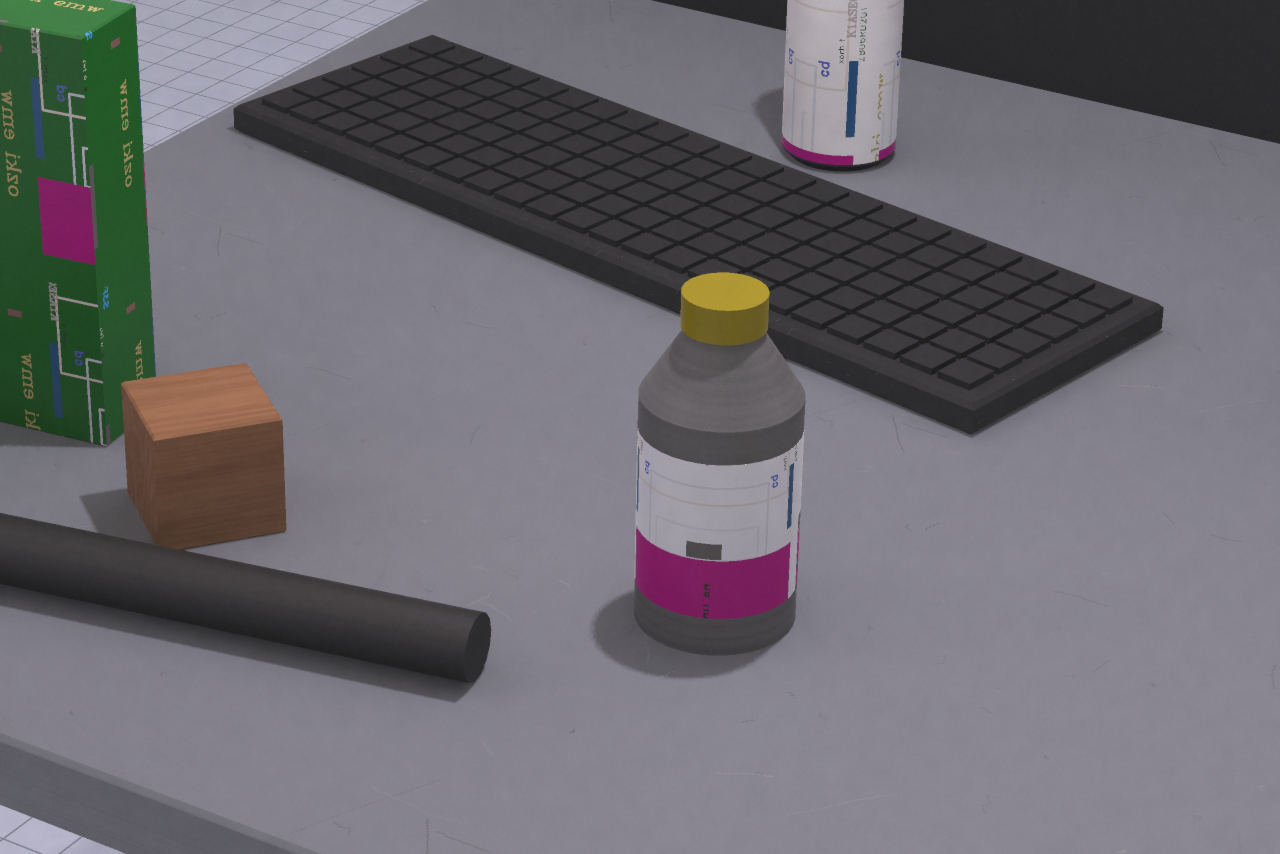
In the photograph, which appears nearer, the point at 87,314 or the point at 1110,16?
the point at 87,314

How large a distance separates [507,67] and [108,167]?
38.3 centimetres

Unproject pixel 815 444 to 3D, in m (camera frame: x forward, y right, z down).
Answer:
(1.320, 0.069, 0.007)

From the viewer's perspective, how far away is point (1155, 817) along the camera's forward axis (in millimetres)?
1098

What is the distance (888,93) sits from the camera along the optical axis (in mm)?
1543

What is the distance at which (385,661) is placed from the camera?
3.805ft

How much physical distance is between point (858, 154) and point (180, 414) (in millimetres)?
433

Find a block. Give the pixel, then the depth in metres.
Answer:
(204, 456), 1.224 metres

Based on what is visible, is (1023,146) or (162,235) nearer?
(162,235)

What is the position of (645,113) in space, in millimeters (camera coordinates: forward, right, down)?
(1612, 3, -150)

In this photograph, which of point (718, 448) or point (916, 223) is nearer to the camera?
point (718, 448)

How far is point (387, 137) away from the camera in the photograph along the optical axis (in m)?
1.540

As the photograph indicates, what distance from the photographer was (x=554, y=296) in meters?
1.433

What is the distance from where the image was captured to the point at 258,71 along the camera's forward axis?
3.610 meters

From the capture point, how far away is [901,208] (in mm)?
1486

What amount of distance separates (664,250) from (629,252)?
0.049 feet

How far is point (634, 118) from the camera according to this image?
5.126 feet

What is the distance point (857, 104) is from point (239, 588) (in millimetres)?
480

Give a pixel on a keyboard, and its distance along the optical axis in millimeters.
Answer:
(707,212), 1471 millimeters
